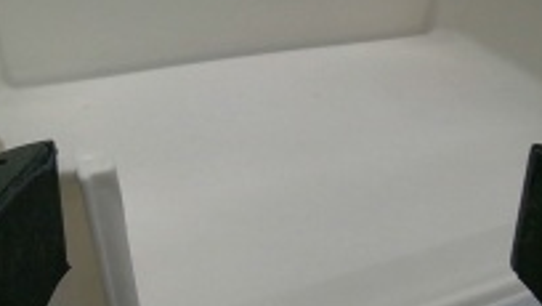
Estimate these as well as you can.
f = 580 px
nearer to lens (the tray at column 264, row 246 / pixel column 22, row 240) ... pixel column 22, row 240
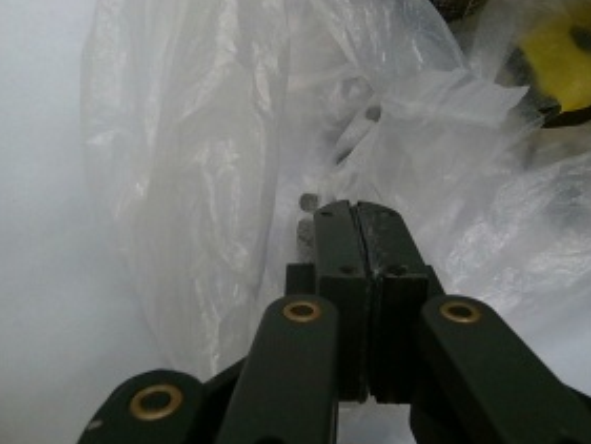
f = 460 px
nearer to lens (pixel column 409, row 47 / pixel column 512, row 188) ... pixel column 512, row 188
